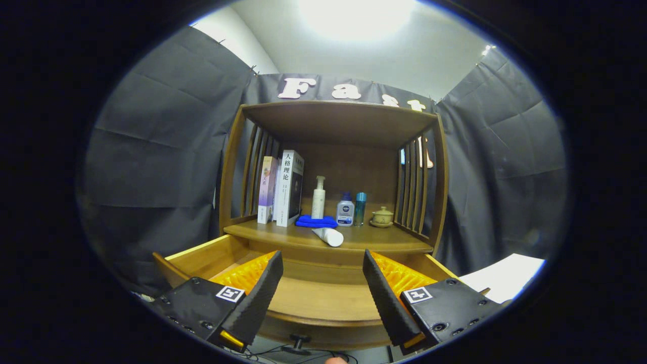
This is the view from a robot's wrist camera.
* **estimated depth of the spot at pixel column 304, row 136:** 25in.
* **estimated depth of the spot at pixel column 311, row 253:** 17in.
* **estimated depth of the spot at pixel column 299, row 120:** 19in.
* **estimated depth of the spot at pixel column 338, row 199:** 27in.
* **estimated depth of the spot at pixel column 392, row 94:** 53in.
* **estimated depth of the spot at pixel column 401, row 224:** 22in.
